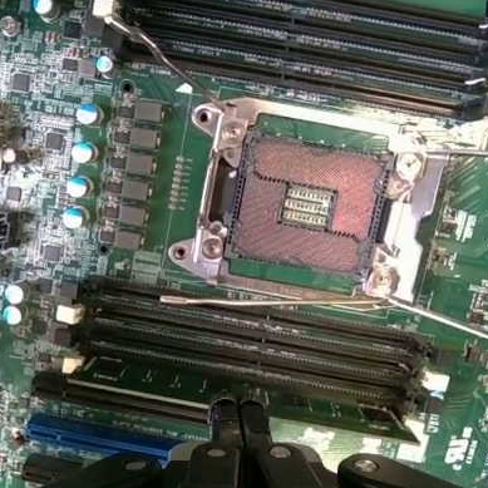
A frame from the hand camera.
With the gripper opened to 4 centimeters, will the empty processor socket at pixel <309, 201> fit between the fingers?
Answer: Nope.
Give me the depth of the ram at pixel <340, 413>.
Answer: ~19.5 centimeters.
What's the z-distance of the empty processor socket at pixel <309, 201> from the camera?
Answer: ~20.0 centimeters.
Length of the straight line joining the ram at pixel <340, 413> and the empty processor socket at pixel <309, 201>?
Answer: ~8.5 centimeters.
